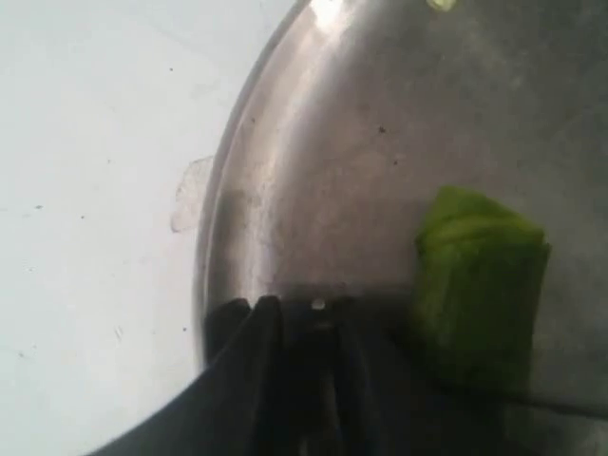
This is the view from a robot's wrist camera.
Input: Distance of the spot at pixel (33, 314) from the lens? I need it in centimetres. Reply in plain English.
Output: I'd say 13.9cm.
Input: In three-dimensional space, how far apart are the spot at pixel (163, 266) and the spot at pixel (181, 144)? I need it in centimetres. Reply in plain English.
Output: Best guess: 3.8cm.
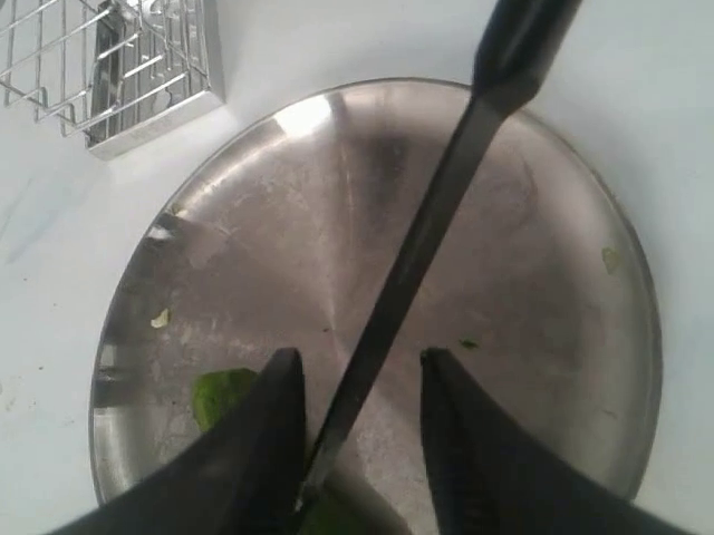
Input: Distance of the spot at pixel (691, 176) from the lens? I need it in centimetres. Reply in plain English.
Output: I'd say 21.1cm.
Input: In three-dimensional space, how far apart are the spot at pixel (515, 337) and the spot at pixel (700, 465)? I need it in centimetres. Reply in plain English.
Output: Best guess: 7.0cm.
